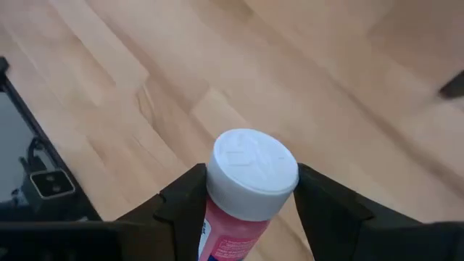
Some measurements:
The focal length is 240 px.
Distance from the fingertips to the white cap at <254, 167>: 1.7 centimeters.
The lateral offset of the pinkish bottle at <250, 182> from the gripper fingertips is 0.3 centimeters to the left.
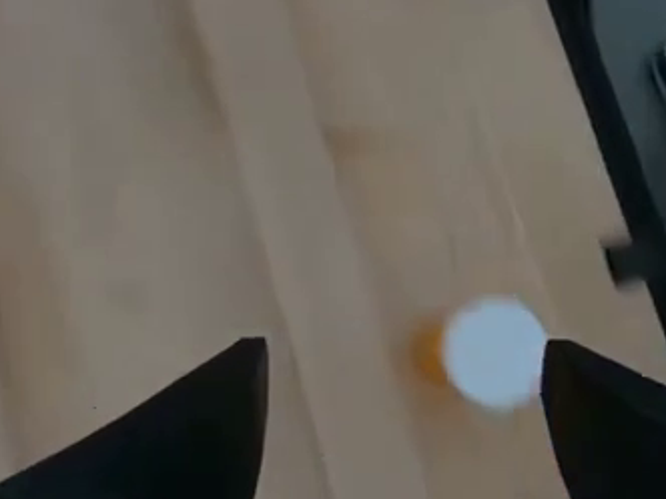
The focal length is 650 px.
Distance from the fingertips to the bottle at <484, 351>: 17.1 centimeters.
